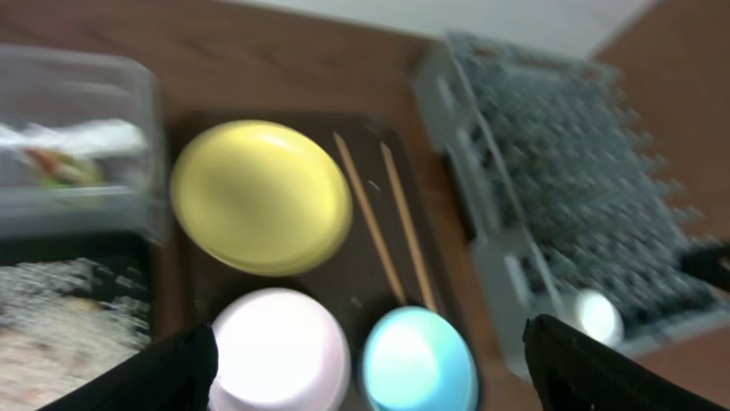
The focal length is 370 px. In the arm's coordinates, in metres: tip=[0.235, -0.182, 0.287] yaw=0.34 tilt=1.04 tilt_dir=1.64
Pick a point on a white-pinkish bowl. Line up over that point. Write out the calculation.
White-pinkish bowl: at (280, 336)
Where the gripper would land: (230, 392)
Error right in the image ≈ 0.038 m
Error up in the image ≈ 0.049 m
Image right, in the arm's axes = (cos(yaw), sin(yaw)) = (cos(0.34), sin(0.34)) = (0.943, 0.333)
Image up, in the arm's axes = (-sin(yaw), cos(yaw)) = (-0.333, 0.943)
Move = error right × image right + error up × image up = 0.038 × (0.943, 0.333) + 0.049 × (-0.333, 0.943) = (0.020, 0.059) m
Target = tip + move = (0.235, -0.182) + (0.020, 0.059) = (0.255, -0.123) m
Length of the move = √(0.020² + 0.059²) = 0.062 m
Lined up already (within 0.02 m)? 0.062 ≥ 0.02, so no
